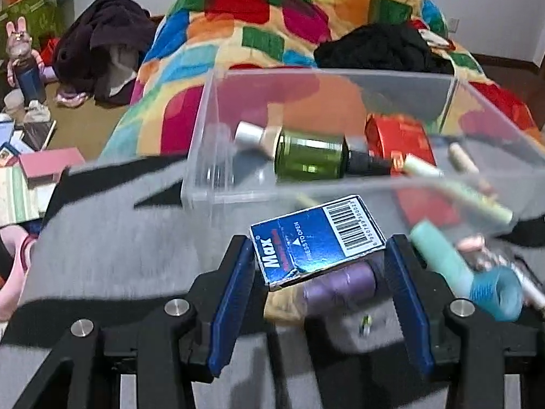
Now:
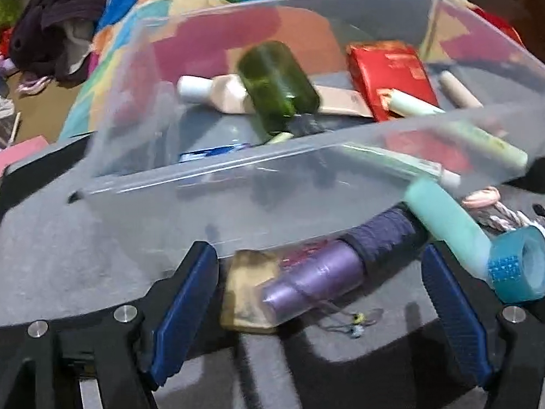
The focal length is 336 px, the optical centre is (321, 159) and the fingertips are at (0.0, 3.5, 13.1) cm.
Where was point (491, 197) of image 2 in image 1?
[478, 243]
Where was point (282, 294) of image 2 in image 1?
[315, 295]
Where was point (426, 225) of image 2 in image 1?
[424, 257]
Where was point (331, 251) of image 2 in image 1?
[354, 267]
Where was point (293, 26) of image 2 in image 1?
[328, 91]
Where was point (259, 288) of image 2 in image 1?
[296, 289]
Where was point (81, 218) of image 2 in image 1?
[146, 221]
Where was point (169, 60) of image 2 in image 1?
[227, 107]
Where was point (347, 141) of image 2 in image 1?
[371, 188]
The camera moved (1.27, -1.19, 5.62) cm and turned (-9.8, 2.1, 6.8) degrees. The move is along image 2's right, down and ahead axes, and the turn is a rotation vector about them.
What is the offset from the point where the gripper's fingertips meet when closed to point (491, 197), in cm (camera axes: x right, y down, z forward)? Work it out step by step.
Same point in image 1: (478, 243)
Lens distortion: too large to triangulate
Depth by eye ≈ 16.6 cm
Right of the camera ≈ 9.4 cm
Down from the camera ≈ 2.1 cm
From the fingertips = (right, down, depth) − fingertips = (9.4, 2.1, 16.6) − (0.0, 3.5, 13.1) = (9.4, -1.4, 3.5) cm
Between the fingers? no
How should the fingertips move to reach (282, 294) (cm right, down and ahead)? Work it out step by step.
Same point in image 1: (315, 295)
Lens distortion: small
Corrected for the turn = (315, 295) rotated by (9.8, -2.1, -6.8) degrees = (315, 233)
Shift in y = 233 − 294 = -61 px
Pixels from centre = 233 − 159 = 74 px
Depth = (focal length × move down − pixels from centre × move ahead) ÷ shift = (336 × (-1.19) − 74 × 5.62) ÷ (-61) = (-399.84 − 415.88) ÷ (-61) = -815.72 ÷ (-61) = 13.4 cm
Right of the camera ≈ -1.7 cm
Down from the camera ≈ 5.8 cm
From the fingertips = (right, down, depth) − fingertips = (-1.7, 5.8, 13.4) − (0.0, 3.5, 13.1) = (-1.7, 2.3, 0.3) cm
Between the fingers? no
